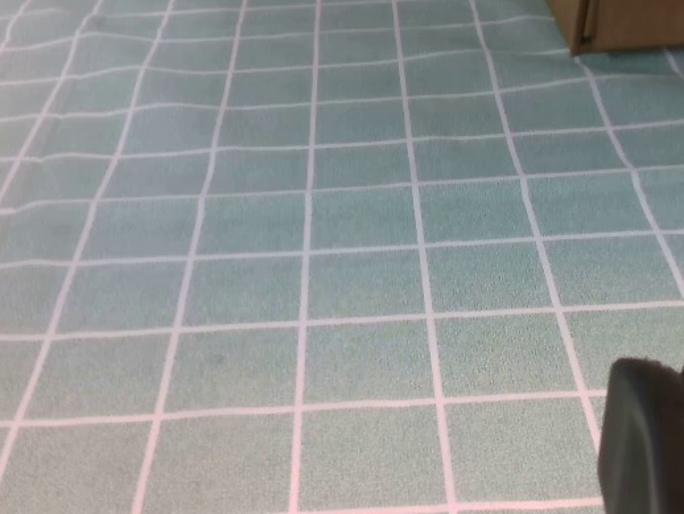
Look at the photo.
**Question:** Where along the depth axis is point 589,79, counting from the camera? Report lengths in centimetres. A rough figure will do. Answer in JSON.
**Answer:** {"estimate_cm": 40}

**Question:** Distance of point 477,86 from the lens? Report lengths in centimetres. A rough figure will do. Answer in JSON.
**Answer:** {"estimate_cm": 41}

**Question:** What's the as-the-crow-flies distance from point 69,160 to point 73,204? Report lengths in centimetres. A rough figure will do. Answer in JSON.
**Answer:** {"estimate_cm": 4}

**Question:** camera to point 395,333 distance pls
Report lengths in centimetres. A rough figure will do. Answer in JSON.
**Answer:** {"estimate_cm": 29}

**Question:** Tell me which of point 363,354 and point 69,160 sits nearer to the lens. Answer in JSON.
**Answer:** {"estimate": "point 363,354"}

